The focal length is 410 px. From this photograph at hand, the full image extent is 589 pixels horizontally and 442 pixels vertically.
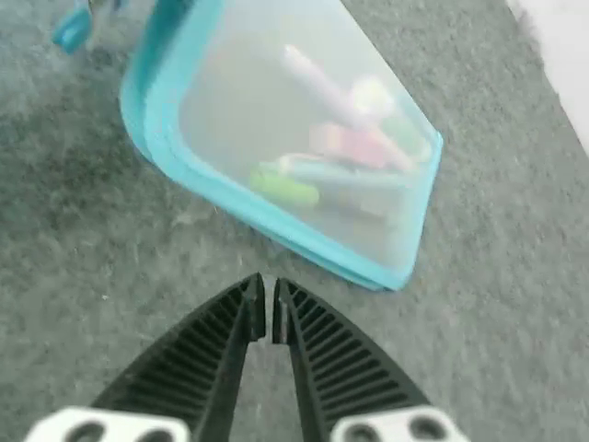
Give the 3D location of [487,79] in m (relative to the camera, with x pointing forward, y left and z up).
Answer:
(0.373, -0.166, 0.127)

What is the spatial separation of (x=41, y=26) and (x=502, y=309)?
351mm

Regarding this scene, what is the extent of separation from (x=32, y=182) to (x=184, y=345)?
0.533 feet

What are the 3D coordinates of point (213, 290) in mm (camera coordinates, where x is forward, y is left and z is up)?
(228, 49, -38)

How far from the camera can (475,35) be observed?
0.383 m

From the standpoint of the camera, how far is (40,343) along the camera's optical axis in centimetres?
19.2

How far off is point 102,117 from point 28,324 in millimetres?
112

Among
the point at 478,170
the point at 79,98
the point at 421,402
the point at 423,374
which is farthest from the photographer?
the point at 478,170

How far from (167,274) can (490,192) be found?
0.258m

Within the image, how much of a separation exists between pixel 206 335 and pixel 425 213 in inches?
9.20

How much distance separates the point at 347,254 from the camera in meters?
0.249

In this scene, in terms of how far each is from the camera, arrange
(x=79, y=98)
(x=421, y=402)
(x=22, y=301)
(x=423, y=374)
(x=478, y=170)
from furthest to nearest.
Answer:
(x=478, y=170) → (x=423, y=374) → (x=79, y=98) → (x=22, y=301) → (x=421, y=402)

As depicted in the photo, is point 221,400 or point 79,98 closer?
point 221,400

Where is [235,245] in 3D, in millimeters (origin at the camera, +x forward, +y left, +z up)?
(239, 39, -14)

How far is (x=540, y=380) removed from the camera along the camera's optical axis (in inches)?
12.15

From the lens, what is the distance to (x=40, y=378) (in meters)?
0.189

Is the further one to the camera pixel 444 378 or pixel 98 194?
pixel 444 378

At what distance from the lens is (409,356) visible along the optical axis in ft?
0.878

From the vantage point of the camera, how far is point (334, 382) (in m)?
0.087

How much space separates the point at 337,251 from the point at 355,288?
3.6 centimetres

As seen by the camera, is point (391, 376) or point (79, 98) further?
point (79, 98)

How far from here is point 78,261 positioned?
20.6 cm

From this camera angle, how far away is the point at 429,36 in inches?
14.01
